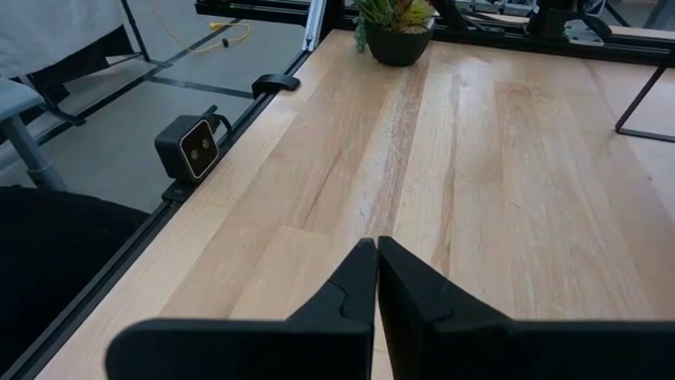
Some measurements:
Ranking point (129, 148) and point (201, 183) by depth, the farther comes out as point (129, 148).
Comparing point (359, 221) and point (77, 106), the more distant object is point (77, 106).
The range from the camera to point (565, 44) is 519 mm.
